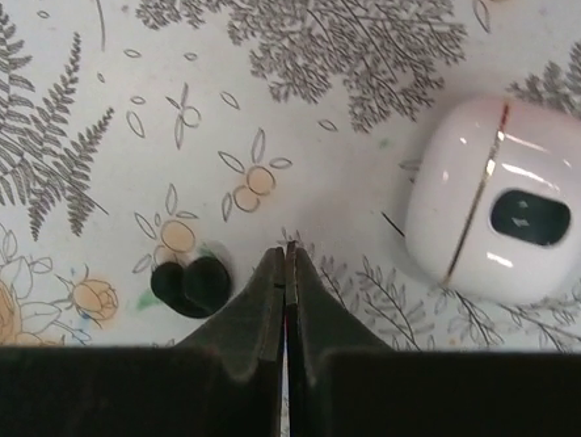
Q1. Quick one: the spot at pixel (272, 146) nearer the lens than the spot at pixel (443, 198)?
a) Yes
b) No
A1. b

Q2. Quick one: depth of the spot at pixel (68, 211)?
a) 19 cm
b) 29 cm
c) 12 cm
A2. a

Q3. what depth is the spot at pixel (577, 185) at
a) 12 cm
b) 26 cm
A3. a

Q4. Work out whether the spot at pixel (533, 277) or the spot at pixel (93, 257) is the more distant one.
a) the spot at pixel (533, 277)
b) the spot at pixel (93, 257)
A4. b

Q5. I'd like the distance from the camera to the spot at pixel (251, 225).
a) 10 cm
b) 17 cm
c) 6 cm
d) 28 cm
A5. b

